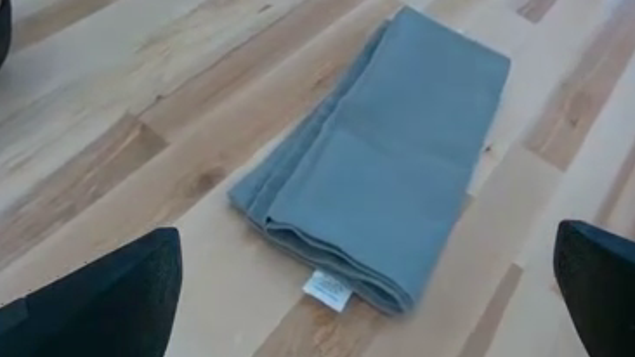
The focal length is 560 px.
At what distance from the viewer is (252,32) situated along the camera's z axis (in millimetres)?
449

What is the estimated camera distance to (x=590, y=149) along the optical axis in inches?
17.65

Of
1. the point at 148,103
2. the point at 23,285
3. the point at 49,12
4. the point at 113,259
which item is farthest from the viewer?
the point at 49,12

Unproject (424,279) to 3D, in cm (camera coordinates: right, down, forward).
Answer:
(6.4, 6.1, 34.1)

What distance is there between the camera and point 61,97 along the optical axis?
14.80 inches

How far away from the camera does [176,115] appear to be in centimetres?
38.8

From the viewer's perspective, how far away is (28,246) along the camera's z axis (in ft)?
1.035

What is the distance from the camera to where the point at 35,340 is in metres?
0.065

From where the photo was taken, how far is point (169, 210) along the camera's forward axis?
1.133 feet

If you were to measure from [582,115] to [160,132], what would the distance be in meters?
0.343

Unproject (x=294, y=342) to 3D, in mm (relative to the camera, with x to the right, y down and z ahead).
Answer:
(-13, 91, 316)

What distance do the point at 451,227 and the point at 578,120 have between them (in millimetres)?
177

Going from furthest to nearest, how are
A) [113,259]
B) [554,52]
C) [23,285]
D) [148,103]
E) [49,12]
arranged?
[554,52] → [49,12] → [148,103] → [23,285] → [113,259]

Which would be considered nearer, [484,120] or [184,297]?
[184,297]

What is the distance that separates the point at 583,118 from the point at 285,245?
0.953 ft

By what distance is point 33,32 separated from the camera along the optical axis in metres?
0.403

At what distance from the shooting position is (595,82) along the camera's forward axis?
0.500 meters

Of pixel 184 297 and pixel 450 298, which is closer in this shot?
pixel 184 297

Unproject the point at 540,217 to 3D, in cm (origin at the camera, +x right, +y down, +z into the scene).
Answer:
(15.8, 2.7, 40.0)

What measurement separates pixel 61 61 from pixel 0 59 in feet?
0.146

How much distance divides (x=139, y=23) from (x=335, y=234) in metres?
0.236

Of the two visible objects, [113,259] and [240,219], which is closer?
[113,259]

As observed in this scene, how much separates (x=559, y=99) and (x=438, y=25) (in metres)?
0.126
